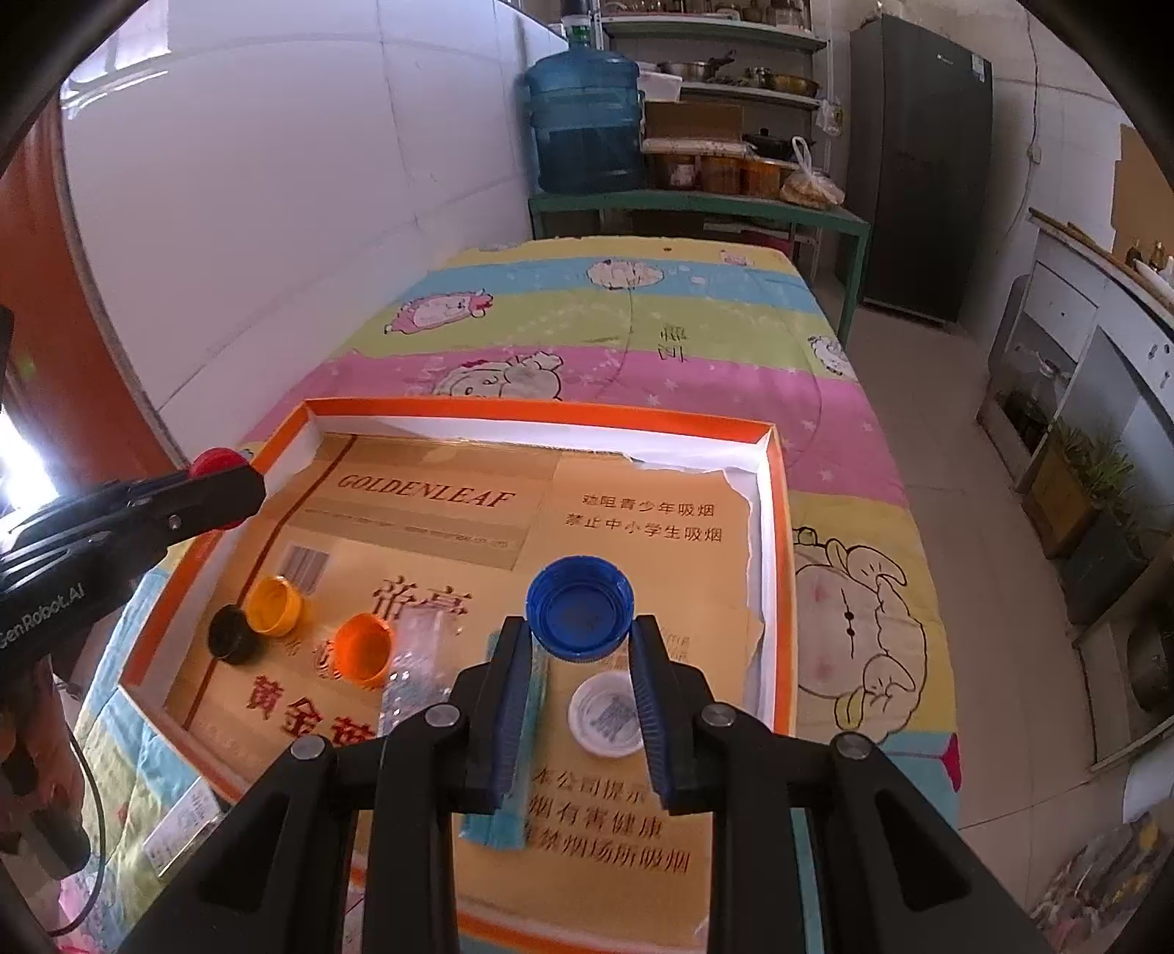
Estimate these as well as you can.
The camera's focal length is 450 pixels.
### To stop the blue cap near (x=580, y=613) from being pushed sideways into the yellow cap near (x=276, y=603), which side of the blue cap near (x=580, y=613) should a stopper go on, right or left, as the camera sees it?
left

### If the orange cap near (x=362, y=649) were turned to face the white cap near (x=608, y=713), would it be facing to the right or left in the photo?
right

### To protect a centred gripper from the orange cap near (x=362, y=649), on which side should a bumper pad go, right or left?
left

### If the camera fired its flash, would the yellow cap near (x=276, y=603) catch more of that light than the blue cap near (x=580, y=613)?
no

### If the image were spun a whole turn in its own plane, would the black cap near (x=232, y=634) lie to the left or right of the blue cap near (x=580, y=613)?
left

